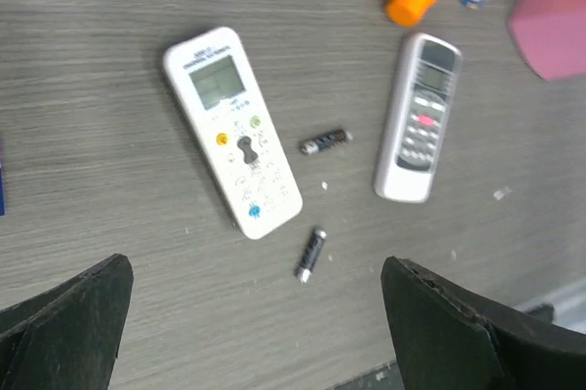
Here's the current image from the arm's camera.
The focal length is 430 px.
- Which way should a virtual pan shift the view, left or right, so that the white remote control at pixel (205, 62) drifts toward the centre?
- Left
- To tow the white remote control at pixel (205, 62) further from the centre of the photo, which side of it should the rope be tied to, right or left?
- Left
